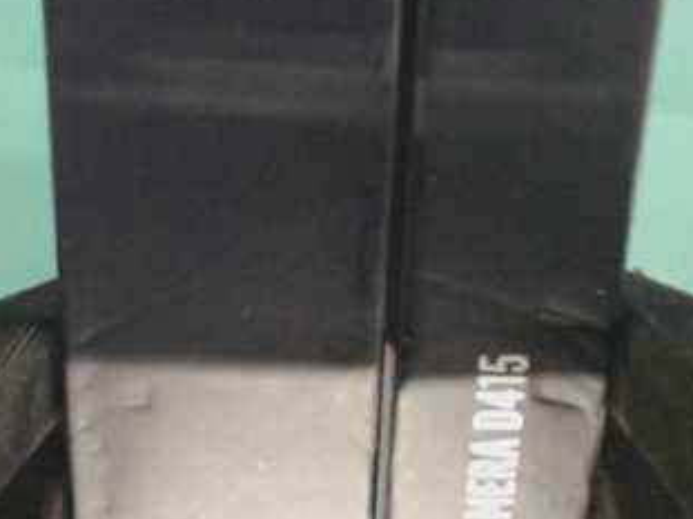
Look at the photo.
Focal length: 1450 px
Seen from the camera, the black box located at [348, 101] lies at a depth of 120 mm.
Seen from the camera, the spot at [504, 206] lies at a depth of 126 mm.
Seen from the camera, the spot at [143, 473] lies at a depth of 142 mm.
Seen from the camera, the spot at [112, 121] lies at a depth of 121 mm.
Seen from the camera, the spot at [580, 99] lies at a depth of 121 mm.
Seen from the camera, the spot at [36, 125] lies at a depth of 432 mm.
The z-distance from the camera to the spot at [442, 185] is 125 mm.
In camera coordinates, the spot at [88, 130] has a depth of 121 mm.
